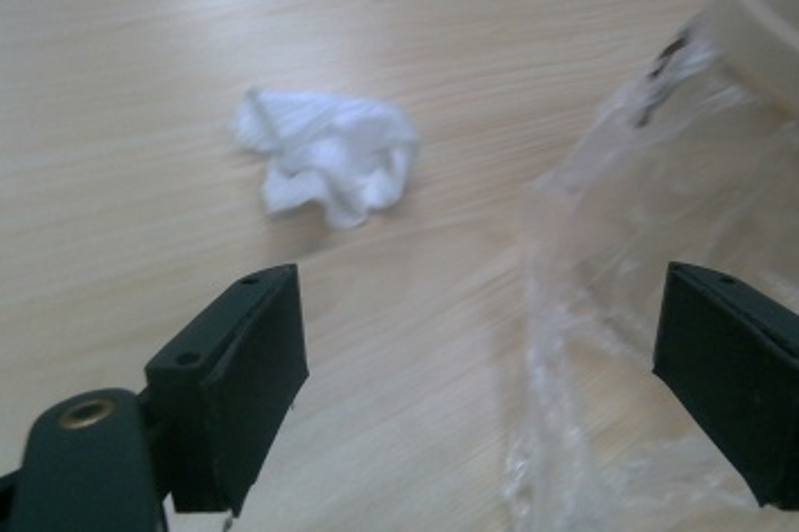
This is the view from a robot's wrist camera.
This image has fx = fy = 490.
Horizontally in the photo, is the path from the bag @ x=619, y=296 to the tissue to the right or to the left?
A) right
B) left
B
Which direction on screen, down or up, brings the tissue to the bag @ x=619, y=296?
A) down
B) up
A
